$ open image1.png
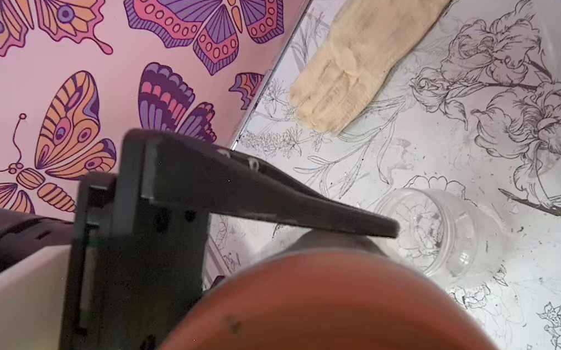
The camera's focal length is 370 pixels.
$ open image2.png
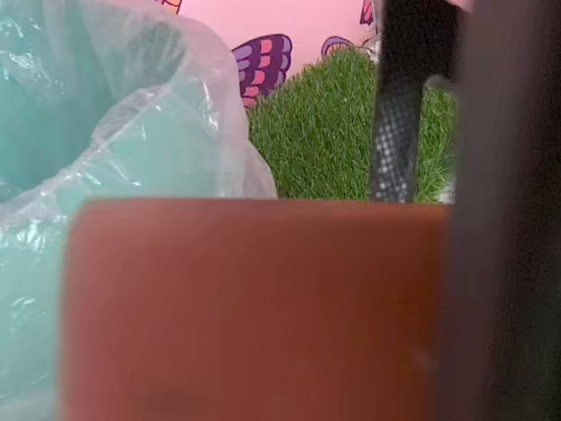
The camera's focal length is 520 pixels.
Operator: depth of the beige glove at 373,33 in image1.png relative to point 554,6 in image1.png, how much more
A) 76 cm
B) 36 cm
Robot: B
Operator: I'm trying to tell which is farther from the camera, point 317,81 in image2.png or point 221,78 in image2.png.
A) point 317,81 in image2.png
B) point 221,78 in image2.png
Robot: A
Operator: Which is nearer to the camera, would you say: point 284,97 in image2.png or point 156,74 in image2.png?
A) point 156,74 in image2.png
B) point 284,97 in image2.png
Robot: A
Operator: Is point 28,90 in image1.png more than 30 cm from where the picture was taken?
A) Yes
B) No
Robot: A
